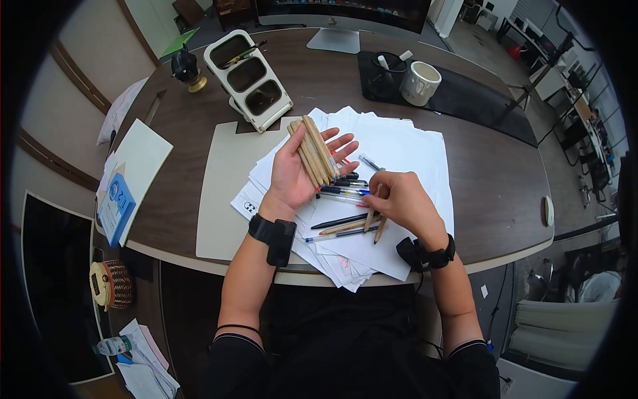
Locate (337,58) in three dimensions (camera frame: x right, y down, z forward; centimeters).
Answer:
(4.3, -43.2, 50.5)

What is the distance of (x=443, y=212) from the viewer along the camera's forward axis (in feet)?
1.232

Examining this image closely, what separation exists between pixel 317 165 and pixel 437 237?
0.213 meters

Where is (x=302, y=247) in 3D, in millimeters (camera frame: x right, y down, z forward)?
(-38, 82, 358)

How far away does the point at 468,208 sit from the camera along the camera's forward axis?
1.260 ft

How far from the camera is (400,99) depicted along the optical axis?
1.496ft

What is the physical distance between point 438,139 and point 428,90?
0.123 m

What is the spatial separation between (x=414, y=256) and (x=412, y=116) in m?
0.337

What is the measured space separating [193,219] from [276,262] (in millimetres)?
229

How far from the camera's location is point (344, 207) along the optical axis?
0.376m

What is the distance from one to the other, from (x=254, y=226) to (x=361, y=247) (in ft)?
0.620

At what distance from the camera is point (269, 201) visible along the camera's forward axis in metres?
0.304

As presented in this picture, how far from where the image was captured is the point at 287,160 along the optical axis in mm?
293

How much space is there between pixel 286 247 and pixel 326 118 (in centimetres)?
28.7

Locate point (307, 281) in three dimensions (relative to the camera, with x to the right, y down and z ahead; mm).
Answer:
(-30, 146, 357)

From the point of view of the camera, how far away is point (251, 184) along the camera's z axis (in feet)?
1.275

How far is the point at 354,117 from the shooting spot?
1.370 ft

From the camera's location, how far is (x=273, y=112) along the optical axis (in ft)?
1.340

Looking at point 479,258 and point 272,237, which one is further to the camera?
point 479,258
